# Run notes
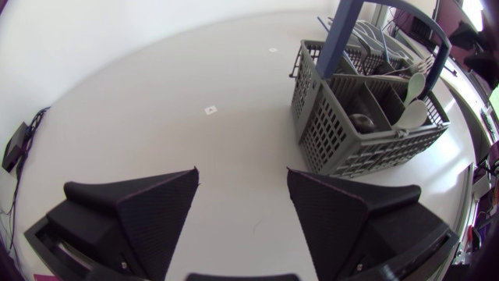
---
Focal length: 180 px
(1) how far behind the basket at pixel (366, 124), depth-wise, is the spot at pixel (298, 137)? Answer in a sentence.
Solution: The spot at pixel (298, 137) is more remote from the camera than the basket at pixel (366, 124) by 6.3 centimetres.
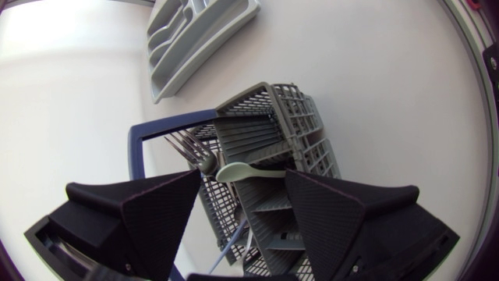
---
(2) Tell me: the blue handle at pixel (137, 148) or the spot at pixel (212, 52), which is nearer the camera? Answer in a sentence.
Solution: Of the blue handle at pixel (137, 148) and the spot at pixel (212, 52), the camera is closer to the blue handle at pixel (137, 148).
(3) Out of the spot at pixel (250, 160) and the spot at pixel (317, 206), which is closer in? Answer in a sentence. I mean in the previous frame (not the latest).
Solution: Between the spot at pixel (250, 160) and the spot at pixel (317, 206), the one more in the foreground is the spot at pixel (317, 206).
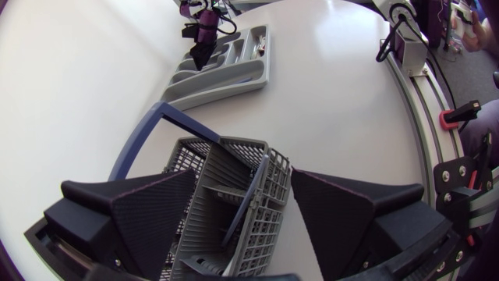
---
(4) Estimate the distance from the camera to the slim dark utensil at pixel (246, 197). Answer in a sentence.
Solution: The slim dark utensil at pixel (246, 197) lies at roughly 15.8 centimetres from the camera.
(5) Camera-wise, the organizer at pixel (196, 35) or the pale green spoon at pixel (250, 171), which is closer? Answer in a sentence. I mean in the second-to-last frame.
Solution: The organizer at pixel (196, 35) and the pale green spoon at pixel (250, 171) differ in depth, and the closer of them is the pale green spoon.
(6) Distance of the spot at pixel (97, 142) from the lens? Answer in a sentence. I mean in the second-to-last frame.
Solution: The spot at pixel (97, 142) is at a depth of 48.7 centimetres.
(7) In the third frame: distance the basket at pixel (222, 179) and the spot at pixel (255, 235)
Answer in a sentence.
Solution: distance from the basket at pixel (222, 179) to the spot at pixel (255, 235) is roughly 9.3 centimetres
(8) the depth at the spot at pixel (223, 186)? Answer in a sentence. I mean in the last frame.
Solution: Relative to the camera, the spot at pixel (223, 186) sits at a depth of 21.3 centimetres.
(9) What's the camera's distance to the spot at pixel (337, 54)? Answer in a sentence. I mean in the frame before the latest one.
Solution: Relative to the camera, the spot at pixel (337, 54) sits at a depth of 19.6 centimetres.
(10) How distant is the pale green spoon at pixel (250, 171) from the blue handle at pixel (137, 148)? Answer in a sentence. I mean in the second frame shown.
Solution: The pale green spoon at pixel (250, 171) lies at a distance from the blue handle at pixel (137, 148) of about 10.6 centimetres.
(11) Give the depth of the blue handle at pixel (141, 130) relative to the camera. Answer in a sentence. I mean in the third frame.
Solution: From the look of it, the blue handle at pixel (141, 130) is 12.9 centimetres from the camera.
